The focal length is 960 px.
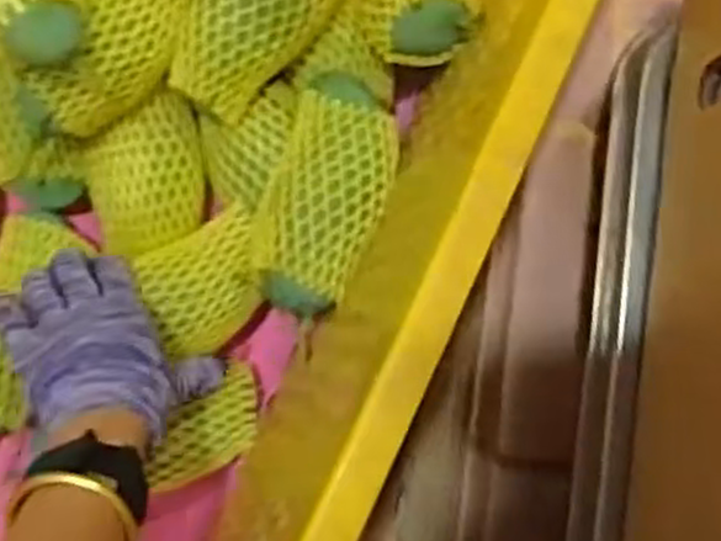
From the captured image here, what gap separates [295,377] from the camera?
0.61m

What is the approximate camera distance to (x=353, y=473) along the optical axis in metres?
0.35

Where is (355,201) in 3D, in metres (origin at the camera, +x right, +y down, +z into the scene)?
(-0.004, -0.040, 0.534)

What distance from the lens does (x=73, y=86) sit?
52.0 centimetres

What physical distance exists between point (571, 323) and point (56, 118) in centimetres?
30.0

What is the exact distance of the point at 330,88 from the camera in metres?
0.56

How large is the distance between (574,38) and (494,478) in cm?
21.9

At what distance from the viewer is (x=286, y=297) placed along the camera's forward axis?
1.787 ft

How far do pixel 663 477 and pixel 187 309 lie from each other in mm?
289

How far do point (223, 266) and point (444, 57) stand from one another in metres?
0.18

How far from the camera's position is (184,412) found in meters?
0.58

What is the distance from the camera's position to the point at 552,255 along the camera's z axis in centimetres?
47.3

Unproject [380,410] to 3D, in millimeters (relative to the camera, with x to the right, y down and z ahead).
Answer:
(6, 50, 350)

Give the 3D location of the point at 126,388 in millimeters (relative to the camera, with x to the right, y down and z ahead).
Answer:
(-117, 58, 476)

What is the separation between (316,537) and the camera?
346 mm

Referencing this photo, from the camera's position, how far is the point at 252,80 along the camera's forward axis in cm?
55.6
